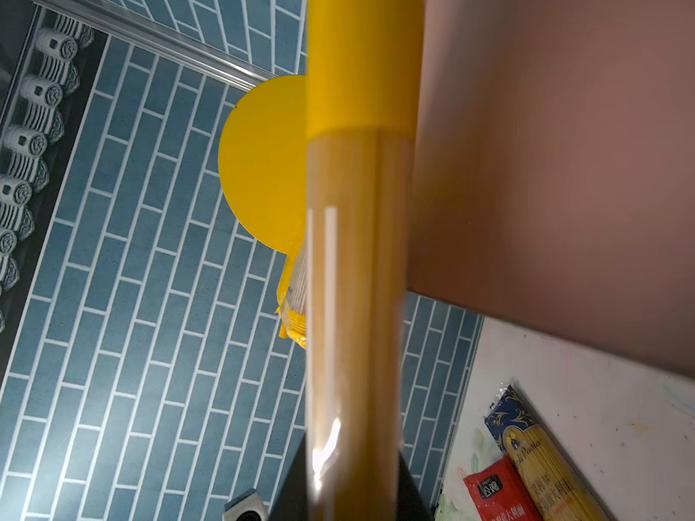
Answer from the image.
Q1. Depth of pixel x=621, y=438 from the viewer? Tell me briefly.
A1. Measured from the camera, pixel x=621, y=438 is 35.7 centimetres away.

Q2. What's the z-distance of pixel x=261, y=410 from the camera? Tell me briefly.
A2. In camera coordinates, pixel x=261, y=410 has a depth of 57.2 centimetres.

Q3. Looking at this photo, what's the depth of pixel x=128, y=111? Tell me briefly.
A3. The distance from the camera to pixel x=128, y=111 is 51.7 centimetres.

Q4. Order pixel x=47, y=442 and pixel x=314, y=483 by distance to the camera: which is closest? Tell me briefly.
A4. Of the two, pixel x=47, y=442 and pixel x=314, y=483, the one nearest the camera is pixel x=314, y=483.

Q5. please estimate depth for pixel x=101, y=447
Tell me briefly.
A5. Looking through the camera, pixel x=101, y=447 is about 50.1 centimetres away.

Q6. I want to know how far pixel x=209, y=28 is from the camera. Tell me briefly.
A6. Measured from the camera, pixel x=209, y=28 is 48.5 centimetres away.

